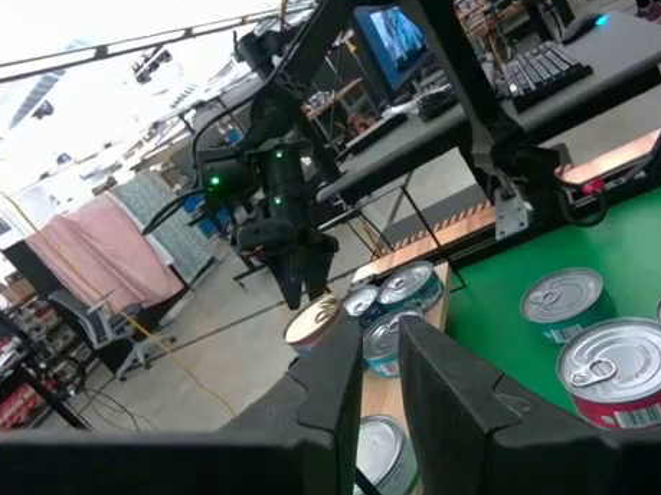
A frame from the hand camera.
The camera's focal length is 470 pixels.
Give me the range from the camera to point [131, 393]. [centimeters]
419.5 centimeters
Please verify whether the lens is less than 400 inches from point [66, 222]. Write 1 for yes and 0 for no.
1
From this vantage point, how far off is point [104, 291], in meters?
5.044 meters
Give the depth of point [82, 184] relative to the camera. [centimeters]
494.1 centimeters
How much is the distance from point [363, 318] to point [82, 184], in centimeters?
512.6 centimeters
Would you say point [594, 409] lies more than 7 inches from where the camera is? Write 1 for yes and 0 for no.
1
